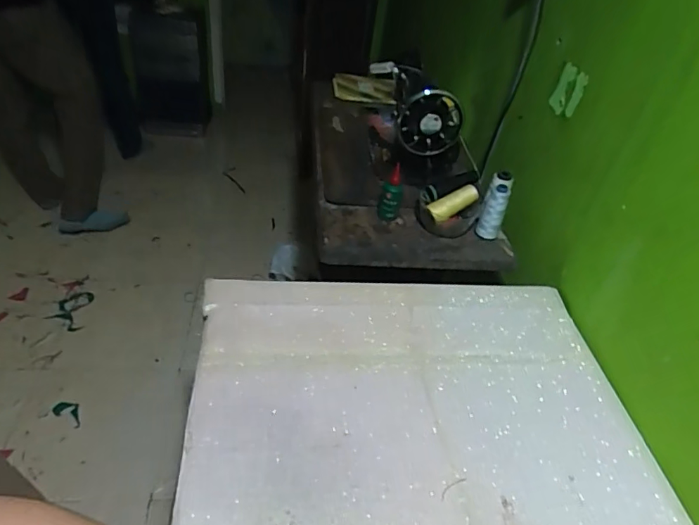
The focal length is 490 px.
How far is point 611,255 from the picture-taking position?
29.44 inches

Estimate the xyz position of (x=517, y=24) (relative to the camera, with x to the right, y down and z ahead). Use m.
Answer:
(0.360, -0.511, 1.051)

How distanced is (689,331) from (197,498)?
1.996 feet

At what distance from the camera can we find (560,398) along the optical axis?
2.279 feet

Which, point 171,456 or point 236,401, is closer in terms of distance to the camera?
point 236,401

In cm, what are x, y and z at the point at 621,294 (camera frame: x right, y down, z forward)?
(40.6, 4.8, 72.9)

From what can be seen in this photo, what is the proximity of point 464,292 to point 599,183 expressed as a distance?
271 millimetres

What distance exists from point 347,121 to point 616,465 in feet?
3.162

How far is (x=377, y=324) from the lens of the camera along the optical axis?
0.762 m

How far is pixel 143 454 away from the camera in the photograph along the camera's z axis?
51.78 inches

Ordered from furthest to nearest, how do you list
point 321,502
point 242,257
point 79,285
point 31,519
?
1. point 242,257
2. point 79,285
3. point 321,502
4. point 31,519

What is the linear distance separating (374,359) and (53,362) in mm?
1241

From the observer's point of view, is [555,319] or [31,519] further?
[555,319]

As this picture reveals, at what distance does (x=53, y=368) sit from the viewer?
4.908ft

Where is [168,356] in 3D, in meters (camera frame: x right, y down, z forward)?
(-0.588, 0.305, 1.589)

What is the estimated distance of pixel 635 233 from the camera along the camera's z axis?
2.290ft

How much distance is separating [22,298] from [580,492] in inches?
67.75

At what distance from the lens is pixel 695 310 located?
59.0cm

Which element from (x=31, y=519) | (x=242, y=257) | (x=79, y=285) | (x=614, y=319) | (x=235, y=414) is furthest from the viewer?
(x=242, y=257)

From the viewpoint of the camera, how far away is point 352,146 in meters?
1.188

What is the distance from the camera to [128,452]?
1.313 m

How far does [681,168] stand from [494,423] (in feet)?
1.331
